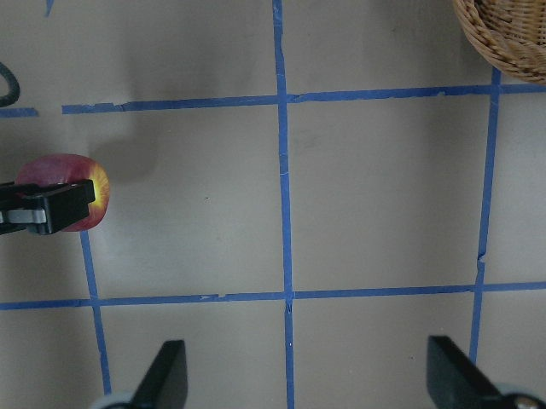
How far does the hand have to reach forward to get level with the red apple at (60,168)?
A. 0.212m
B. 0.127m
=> A. 0.212m
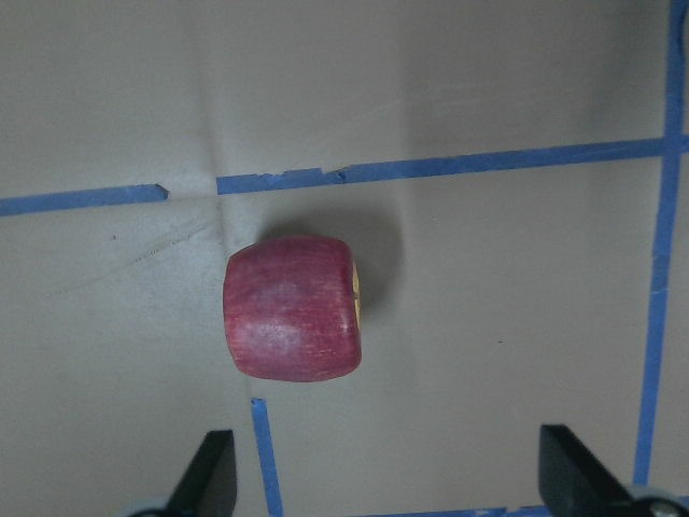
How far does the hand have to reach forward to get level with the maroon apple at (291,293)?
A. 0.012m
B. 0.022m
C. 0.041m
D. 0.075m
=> D. 0.075m
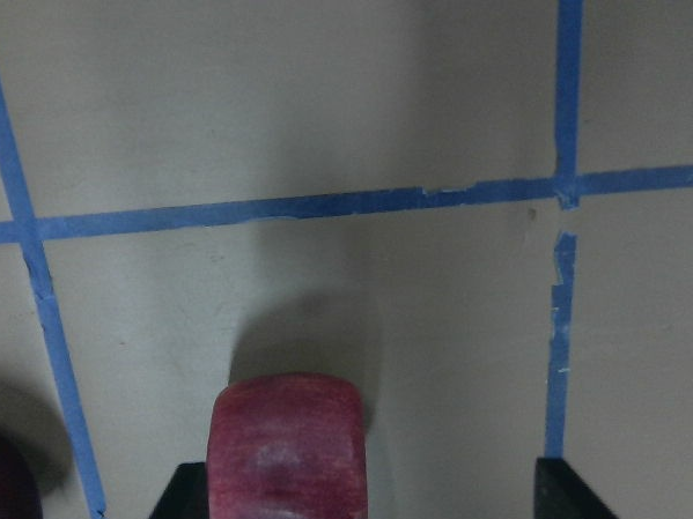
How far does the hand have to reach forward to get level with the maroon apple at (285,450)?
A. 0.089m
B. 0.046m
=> B. 0.046m
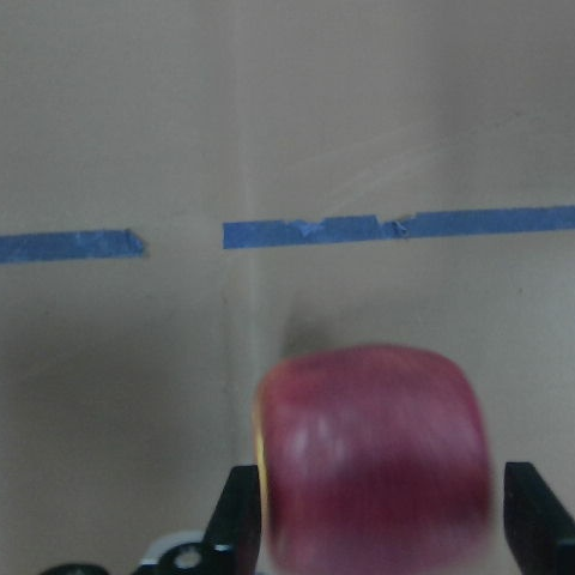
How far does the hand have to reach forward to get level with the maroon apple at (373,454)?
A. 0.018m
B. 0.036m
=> A. 0.018m
